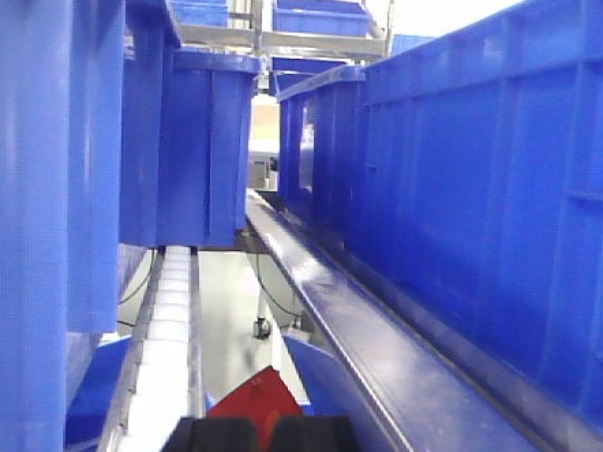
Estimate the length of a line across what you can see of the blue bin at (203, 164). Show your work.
Physical span: about 17.8 cm
Edge pixels: (196, 244), (214, 54)
Apparent span = sqrt((214 - 196)^2 + (244 - 54)^2) = 191 px
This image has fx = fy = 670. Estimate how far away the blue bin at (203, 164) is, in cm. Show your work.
Depth = focal length * physical span / apparent span = 670 * 17.8 / 191 = 62.4 cm
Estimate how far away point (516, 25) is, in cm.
30.8
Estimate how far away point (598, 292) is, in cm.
25.8
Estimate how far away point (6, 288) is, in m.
0.198
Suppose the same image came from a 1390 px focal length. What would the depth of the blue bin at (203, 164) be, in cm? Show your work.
Depth = focal length * physical span / apparent span = 1390 * 17.8 / 191 = 129.5 cm
